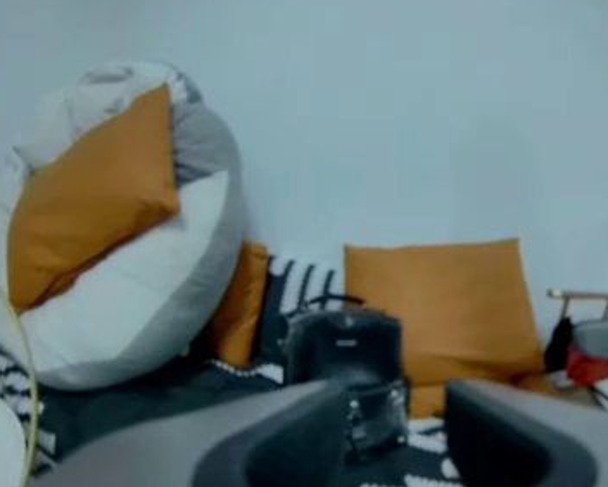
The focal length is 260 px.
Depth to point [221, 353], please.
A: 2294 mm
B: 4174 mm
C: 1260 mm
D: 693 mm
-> D: 693 mm
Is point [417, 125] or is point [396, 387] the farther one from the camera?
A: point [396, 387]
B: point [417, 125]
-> B: point [417, 125]
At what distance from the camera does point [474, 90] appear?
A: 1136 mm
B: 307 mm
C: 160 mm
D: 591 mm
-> D: 591 mm
